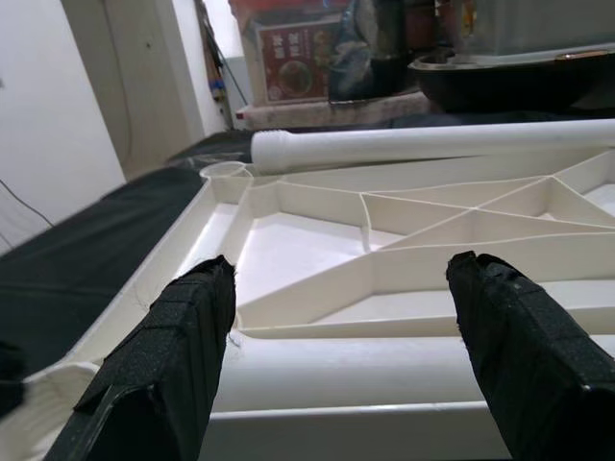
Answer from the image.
The range from the camera to the leg located at [384, 369] is 167 mm.
The image puts point [366, 49] at a depth of 984 mm.
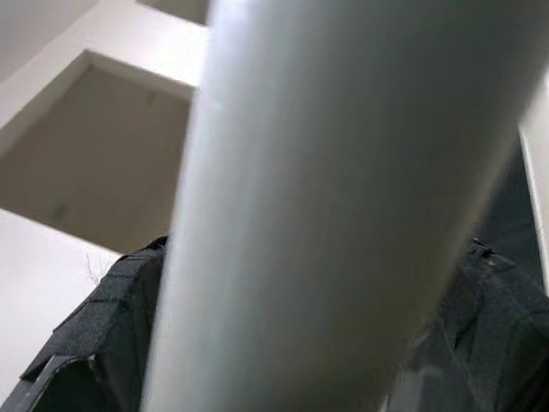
The range from the camera to the leg located at [326, 199] is 45 mm.
The image puts point [395, 66] at a depth of 39 mm.
